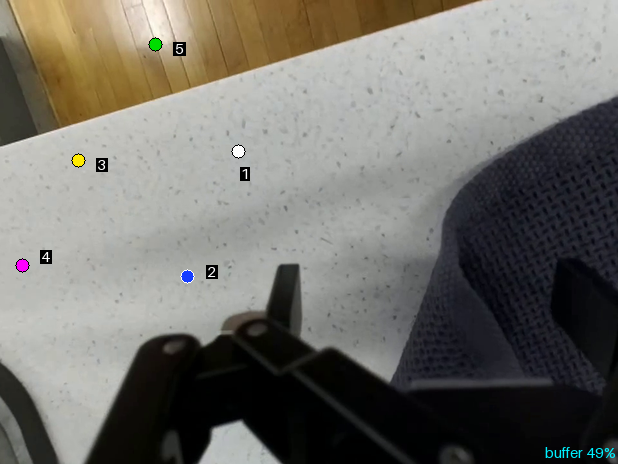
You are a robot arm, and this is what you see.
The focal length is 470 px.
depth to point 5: 121.9 cm
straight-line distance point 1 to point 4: 19.2 cm
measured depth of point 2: 28.4 cm
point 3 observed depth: 28.4 cm
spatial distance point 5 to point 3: 106.2 cm
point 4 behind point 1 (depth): 8.9 cm
